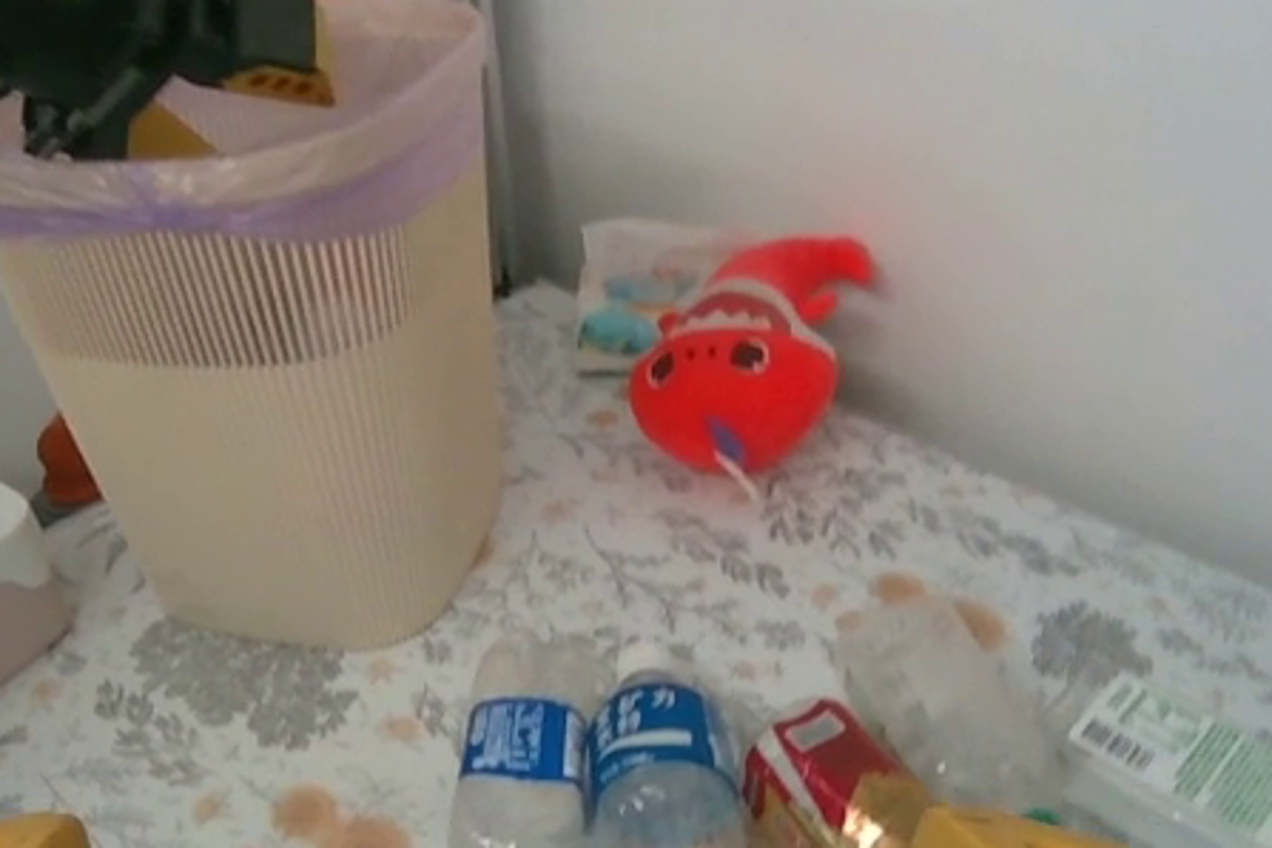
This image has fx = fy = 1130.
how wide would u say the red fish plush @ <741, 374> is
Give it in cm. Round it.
11 centimeters

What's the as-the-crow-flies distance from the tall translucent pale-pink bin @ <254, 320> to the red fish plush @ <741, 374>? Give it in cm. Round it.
31 centimeters

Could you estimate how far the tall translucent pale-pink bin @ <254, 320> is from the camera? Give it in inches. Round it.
20 inches

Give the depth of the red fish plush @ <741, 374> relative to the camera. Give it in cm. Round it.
68 centimeters

